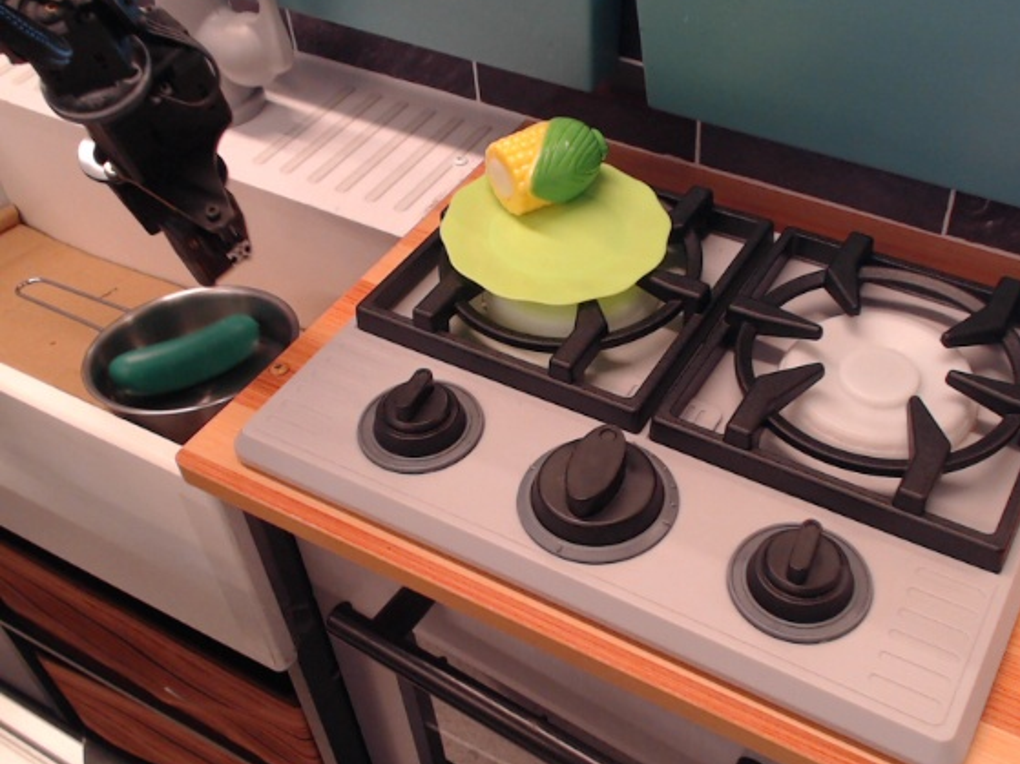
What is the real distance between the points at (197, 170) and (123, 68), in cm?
5.6
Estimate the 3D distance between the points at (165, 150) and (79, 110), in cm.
4.4
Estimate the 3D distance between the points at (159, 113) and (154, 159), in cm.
2.3
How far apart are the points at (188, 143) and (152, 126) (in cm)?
2.1
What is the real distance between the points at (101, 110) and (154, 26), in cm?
4.0
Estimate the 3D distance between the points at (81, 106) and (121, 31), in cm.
3.1
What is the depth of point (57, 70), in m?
0.39
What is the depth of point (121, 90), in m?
0.41
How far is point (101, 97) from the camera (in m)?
0.40
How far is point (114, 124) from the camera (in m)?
0.41
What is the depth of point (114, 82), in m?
0.40
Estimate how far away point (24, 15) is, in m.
0.38
